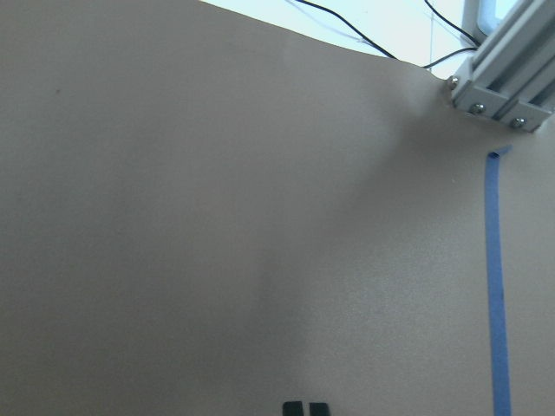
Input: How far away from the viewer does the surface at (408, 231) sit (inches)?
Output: approximately 9.4 in
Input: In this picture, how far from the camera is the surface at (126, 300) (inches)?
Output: approximately 7.4 in
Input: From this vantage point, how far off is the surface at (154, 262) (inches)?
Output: approximately 7.8 in
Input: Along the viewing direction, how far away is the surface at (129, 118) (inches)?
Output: approximately 9.3 in
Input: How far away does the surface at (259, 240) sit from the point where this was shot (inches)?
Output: approximately 8.5 in
